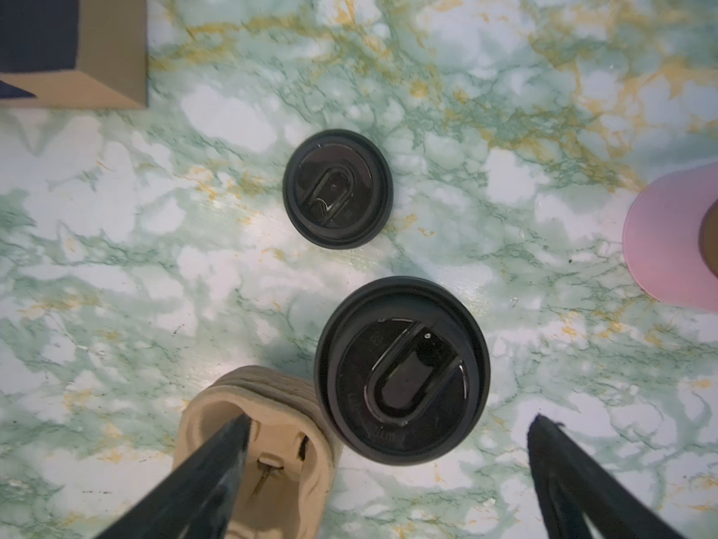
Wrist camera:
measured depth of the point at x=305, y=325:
10.5 inches
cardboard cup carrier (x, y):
x=276, y=396
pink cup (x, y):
x=658, y=233
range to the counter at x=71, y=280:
10.9 inches
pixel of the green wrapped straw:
green wrapped straw not found
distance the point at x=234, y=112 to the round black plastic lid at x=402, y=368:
9.4 inches
